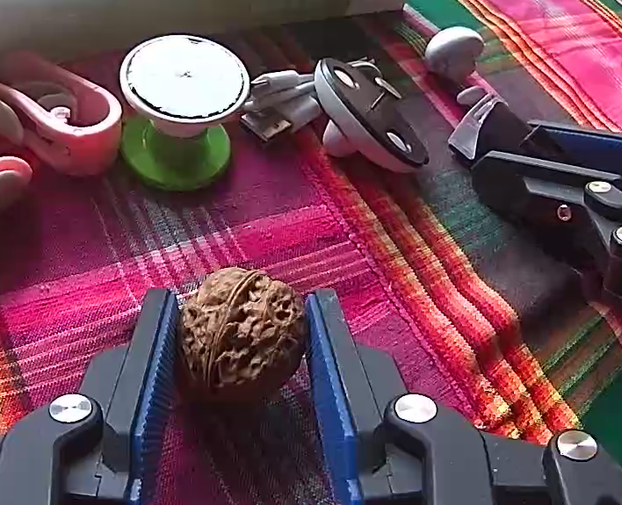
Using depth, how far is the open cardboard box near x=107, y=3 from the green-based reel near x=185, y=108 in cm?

6 centimeters

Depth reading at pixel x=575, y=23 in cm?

30 centimeters

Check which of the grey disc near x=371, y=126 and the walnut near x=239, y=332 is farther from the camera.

The grey disc

